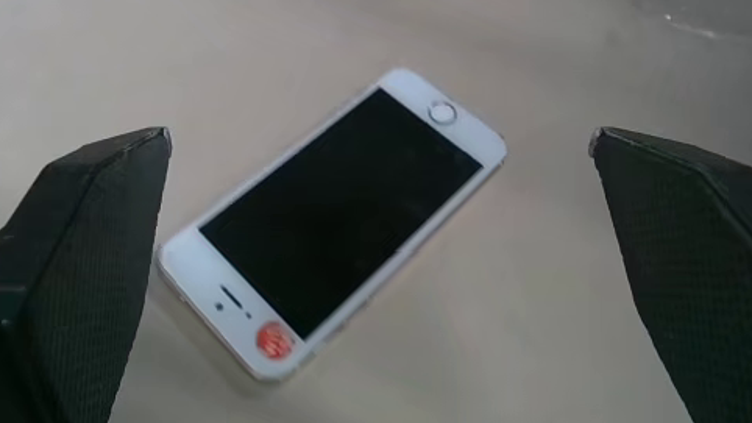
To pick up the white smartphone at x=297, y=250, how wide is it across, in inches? 2.0 inches.
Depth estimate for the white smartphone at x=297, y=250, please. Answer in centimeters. 18.8 centimeters.
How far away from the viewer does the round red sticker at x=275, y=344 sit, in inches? 6.7 inches.
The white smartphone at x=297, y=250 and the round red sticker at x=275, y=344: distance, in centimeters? 2.9 centimeters.
